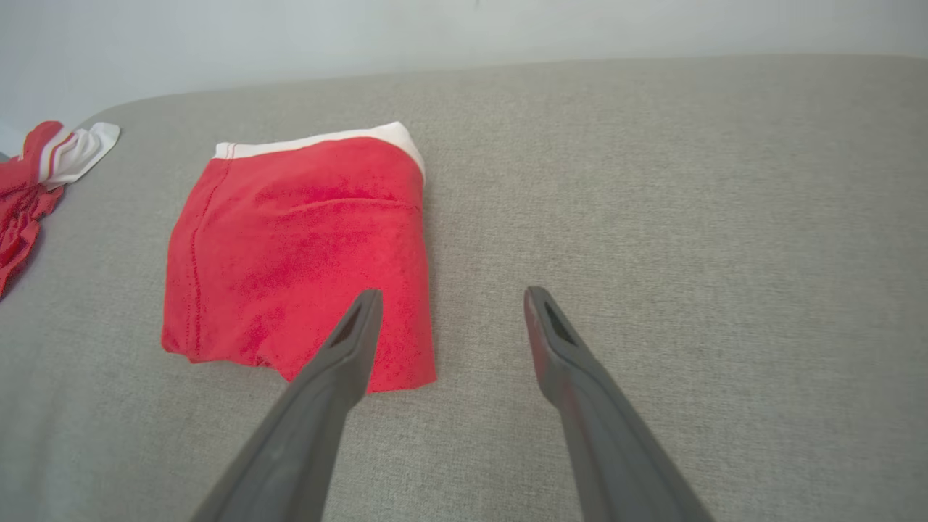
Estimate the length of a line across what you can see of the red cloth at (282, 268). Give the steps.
Physical size: about 15.7 cm
Opposite edges: (167, 274), (426, 261)
Size in the image = sqrt((426 - 167)^2 + (274 - 261)^2) = 259 px
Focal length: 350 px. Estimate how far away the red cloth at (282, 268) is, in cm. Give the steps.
Distance = focal length * physical size / size in the image = 350 * 15.7 / 259 = 21.2 cm
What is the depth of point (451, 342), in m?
0.21
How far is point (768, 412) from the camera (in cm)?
16.8
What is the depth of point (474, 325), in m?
0.21
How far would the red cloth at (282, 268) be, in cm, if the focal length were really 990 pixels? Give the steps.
Distance = focal length * physical size / size in the image = 990 * 15.7 / 259 = 60.0 cm
